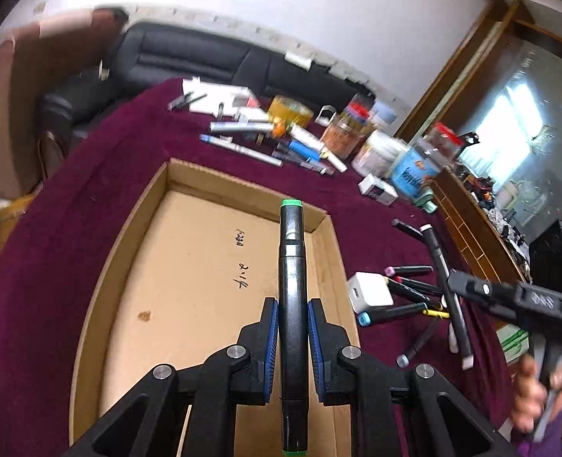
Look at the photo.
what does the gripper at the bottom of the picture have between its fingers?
a long black stick with green ends

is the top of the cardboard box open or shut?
open

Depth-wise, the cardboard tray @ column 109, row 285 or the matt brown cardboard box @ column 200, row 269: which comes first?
Pretty sure it's the cardboard tray.

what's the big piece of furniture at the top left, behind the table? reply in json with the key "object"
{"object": "sofa"}

